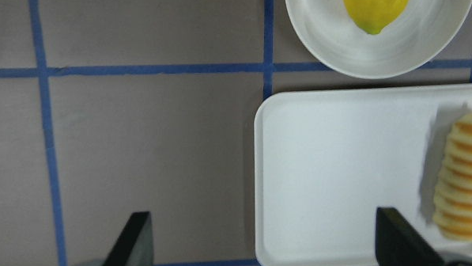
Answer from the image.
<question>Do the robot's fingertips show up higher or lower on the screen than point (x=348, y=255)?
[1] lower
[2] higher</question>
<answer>[2]</answer>
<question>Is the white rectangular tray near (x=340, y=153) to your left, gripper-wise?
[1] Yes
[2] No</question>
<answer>[2]</answer>
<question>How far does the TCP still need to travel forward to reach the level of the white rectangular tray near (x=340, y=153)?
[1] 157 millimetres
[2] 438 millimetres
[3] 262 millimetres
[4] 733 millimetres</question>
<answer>[3]</answer>
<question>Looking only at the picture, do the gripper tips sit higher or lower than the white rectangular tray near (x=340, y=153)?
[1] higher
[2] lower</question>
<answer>[2]</answer>
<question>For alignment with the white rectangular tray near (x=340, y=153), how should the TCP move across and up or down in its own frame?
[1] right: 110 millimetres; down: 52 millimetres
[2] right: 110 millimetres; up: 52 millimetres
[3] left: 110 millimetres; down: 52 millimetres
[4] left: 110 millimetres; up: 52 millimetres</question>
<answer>[1]</answer>
